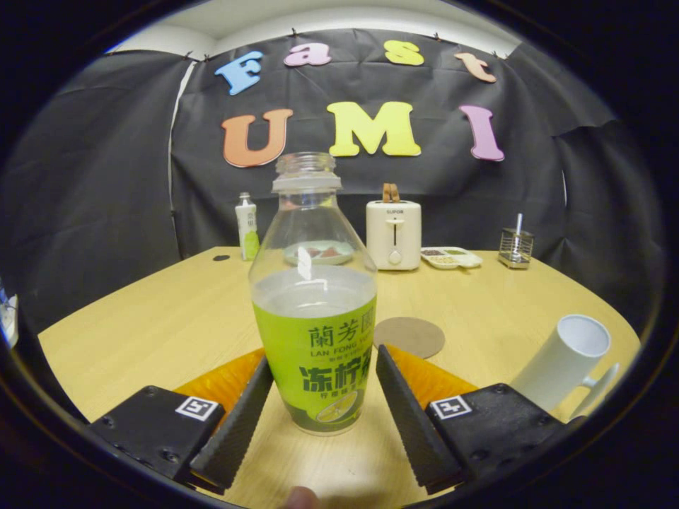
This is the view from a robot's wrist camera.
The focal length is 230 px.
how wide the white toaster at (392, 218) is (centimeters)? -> 11.8 centimeters
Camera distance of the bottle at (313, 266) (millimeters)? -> 90 millimeters
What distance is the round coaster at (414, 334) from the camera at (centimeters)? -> 24.8 centimeters
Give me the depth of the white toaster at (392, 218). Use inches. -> 17.7 inches
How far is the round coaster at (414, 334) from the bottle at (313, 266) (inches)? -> 8.6 inches
